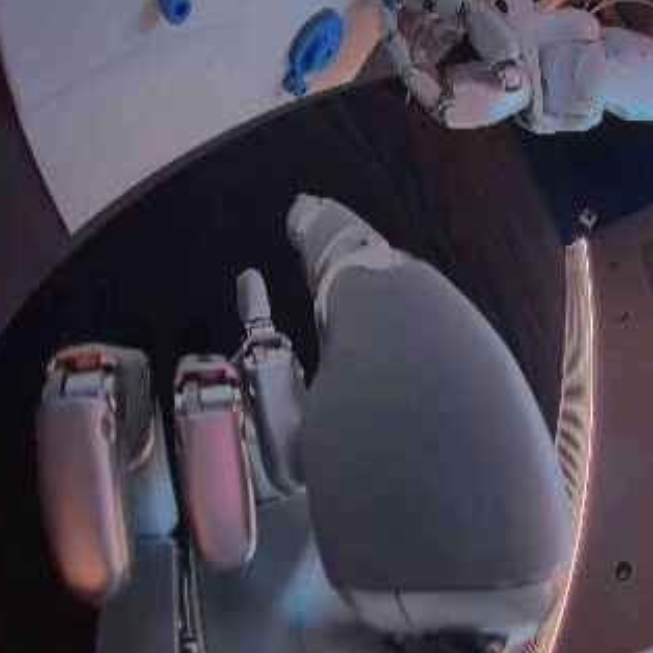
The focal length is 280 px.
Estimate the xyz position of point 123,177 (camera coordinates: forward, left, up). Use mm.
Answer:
(173, 158, 93)

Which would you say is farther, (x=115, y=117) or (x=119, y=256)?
(x=119, y=256)

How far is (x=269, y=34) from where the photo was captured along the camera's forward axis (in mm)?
172

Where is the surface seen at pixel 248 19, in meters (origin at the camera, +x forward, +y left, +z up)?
(0.144, 0.055, 0.169)

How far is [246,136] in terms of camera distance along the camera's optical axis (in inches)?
11.02

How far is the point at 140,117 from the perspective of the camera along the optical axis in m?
0.143

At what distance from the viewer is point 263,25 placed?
160 millimetres

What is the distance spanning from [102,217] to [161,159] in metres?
0.063

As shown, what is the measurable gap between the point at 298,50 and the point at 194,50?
11.0 cm

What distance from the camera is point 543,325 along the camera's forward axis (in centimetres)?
150.6

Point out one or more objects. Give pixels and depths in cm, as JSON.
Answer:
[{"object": "knob", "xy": [315, 44], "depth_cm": 20.9}]

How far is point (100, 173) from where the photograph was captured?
0.148m

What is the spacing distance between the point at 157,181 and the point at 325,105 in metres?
0.261

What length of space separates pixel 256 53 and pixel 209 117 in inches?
2.41

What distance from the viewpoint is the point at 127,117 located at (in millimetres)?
133

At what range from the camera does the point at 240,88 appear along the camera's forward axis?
0.678 ft

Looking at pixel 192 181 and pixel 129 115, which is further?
pixel 192 181
